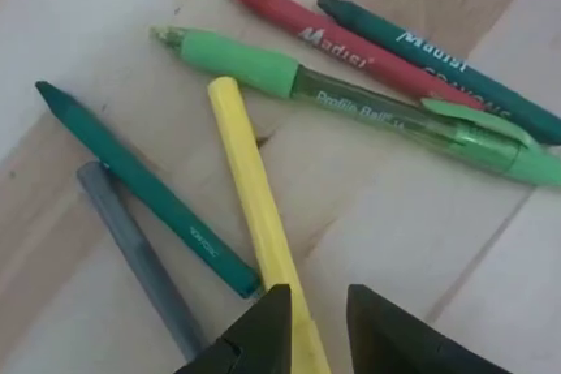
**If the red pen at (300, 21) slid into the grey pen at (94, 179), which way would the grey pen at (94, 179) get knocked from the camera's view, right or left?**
left

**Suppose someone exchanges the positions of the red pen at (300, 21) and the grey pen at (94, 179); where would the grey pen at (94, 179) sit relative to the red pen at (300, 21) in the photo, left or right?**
right

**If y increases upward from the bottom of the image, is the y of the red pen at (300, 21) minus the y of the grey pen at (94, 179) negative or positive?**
positive

